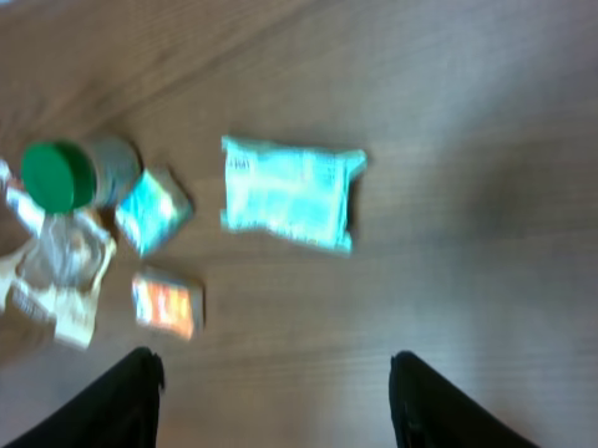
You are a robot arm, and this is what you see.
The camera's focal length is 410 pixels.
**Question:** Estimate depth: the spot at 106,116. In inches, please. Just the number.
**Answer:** 15.9

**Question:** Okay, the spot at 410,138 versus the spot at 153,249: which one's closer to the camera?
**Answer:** spot at 410,138

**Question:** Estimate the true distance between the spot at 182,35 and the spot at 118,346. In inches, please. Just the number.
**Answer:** 14.6

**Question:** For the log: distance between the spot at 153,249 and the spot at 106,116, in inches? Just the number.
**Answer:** 5.7

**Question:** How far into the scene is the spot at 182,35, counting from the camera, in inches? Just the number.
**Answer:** 13.7

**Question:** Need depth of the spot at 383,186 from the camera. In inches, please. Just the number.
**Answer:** 12.5

